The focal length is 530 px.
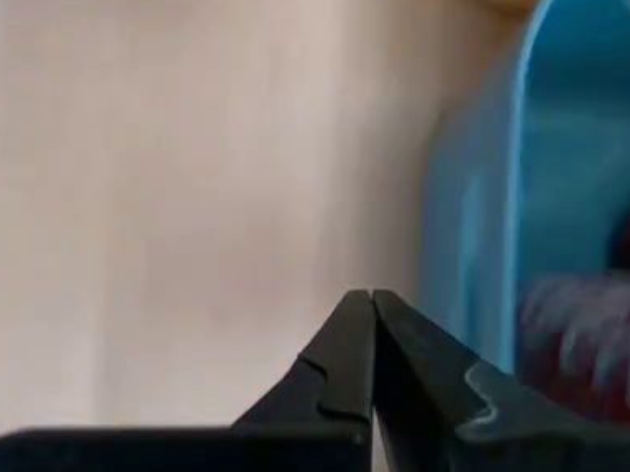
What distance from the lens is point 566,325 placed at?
178 millimetres

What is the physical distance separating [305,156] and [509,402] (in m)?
0.174

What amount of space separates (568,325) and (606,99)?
0.107 meters

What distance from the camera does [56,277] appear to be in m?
0.215

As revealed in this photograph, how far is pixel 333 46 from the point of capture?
227mm

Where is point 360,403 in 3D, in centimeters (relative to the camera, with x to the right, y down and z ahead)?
(0.5, 2.0, 6.3)

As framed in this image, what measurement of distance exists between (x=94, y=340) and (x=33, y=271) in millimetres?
37

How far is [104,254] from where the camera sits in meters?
0.217

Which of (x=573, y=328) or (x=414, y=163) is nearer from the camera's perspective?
(x=573, y=328)

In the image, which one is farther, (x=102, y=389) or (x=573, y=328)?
(x=102, y=389)

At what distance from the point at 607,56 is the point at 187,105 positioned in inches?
6.53

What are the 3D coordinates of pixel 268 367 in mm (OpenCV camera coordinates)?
(-20, 56, 224)

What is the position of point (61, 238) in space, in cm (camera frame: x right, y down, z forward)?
(-10.3, 0.1, 21.5)

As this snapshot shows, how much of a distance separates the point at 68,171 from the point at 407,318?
17.5cm

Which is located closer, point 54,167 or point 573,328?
point 573,328

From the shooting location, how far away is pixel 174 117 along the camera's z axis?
22.0 cm

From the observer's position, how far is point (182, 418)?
22.1 centimetres

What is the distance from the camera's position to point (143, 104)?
0.219 meters

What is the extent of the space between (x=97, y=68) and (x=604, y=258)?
0.230 meters

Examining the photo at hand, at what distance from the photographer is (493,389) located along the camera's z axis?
6.6 centimetres

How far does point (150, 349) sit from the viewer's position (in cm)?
21.9
